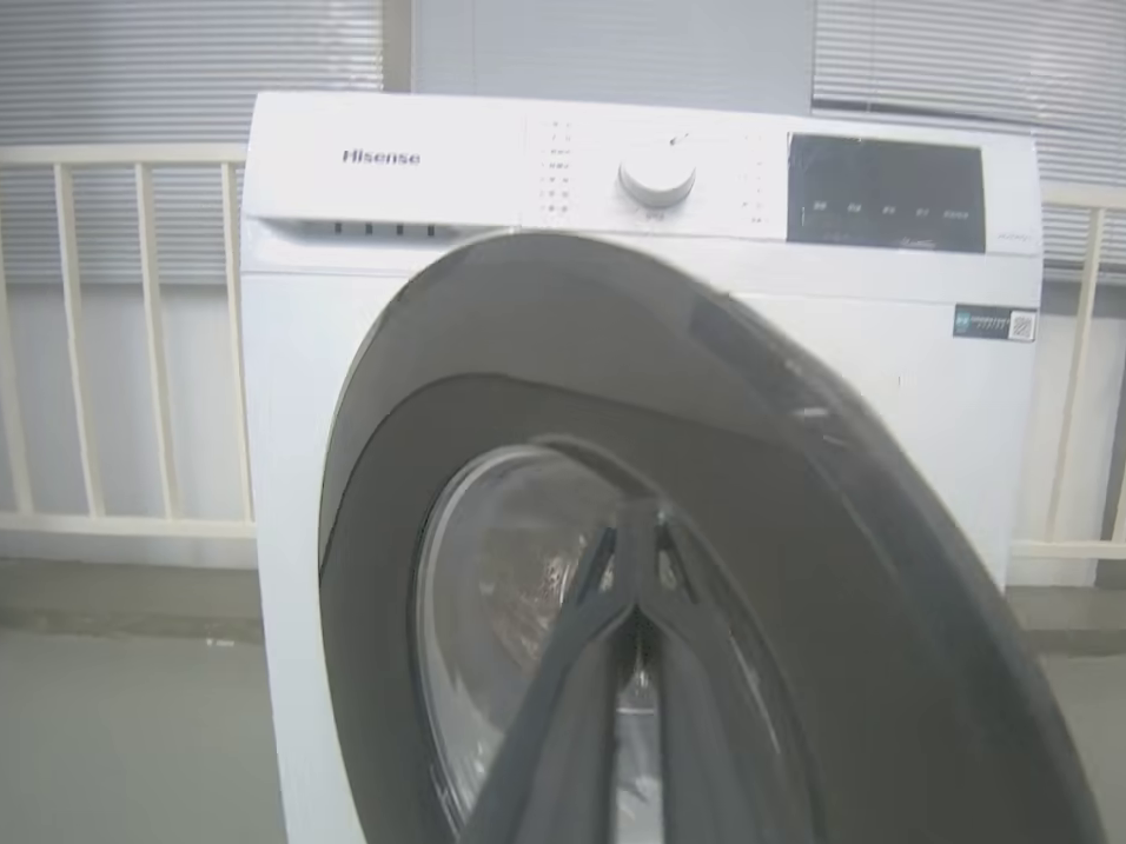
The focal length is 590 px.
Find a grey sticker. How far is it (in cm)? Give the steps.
Position in the image: (980, 321)
Edges: (955, 319), (1036, 326)
Size in pixels = √((1036 − 955)² + (326 − 319)²) = 81 px
Physical size ≈ 6.0 cm
Distance = focal length × physical size / size in pixels = 590 × 6.0 / 81 = 43.7 cm
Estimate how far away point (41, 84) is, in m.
1.027
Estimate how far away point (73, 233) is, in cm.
104.9
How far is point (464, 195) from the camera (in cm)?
42.3
